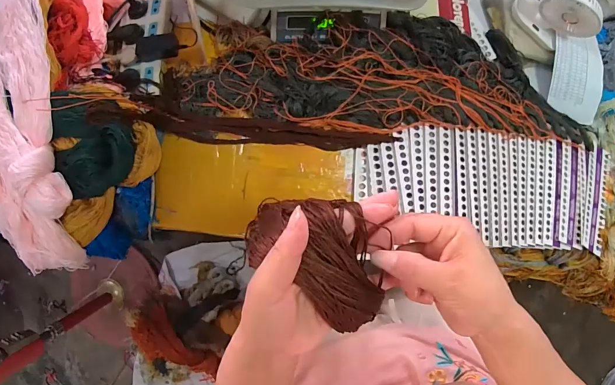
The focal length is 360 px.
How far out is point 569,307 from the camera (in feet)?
3.94

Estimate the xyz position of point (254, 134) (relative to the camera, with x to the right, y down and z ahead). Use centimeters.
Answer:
(-8.7, -9.7, 58.7)

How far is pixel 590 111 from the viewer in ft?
1.85

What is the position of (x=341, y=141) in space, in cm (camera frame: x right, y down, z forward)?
(5.3, -8.4, 58.7)

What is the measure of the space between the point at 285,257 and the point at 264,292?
0.083ft

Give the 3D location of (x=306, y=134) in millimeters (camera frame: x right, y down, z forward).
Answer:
(-3, -94, 579)

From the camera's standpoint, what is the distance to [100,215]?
469 mm

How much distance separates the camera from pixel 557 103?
0.59 meters

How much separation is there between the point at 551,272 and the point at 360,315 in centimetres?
58.2

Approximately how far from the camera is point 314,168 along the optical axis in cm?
59.7

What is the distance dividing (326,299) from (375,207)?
0.222 feet

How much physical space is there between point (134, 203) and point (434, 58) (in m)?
0.54

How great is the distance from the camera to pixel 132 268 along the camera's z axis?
1110 millimetres

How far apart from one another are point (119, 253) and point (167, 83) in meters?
0.29

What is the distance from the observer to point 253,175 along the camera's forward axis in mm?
593

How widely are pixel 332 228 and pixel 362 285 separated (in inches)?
1.84

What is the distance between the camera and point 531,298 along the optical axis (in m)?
1.22

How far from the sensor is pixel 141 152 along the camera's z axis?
490mm
